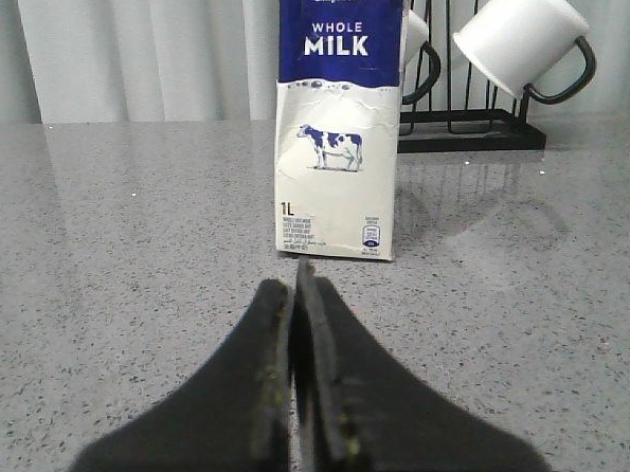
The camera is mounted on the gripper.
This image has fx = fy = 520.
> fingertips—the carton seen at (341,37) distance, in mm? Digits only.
207
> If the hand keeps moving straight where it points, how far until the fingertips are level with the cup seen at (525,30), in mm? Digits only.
387
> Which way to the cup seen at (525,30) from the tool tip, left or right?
right
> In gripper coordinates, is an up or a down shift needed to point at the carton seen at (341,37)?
up
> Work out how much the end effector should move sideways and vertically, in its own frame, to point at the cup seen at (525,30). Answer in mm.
212 right and 47 up
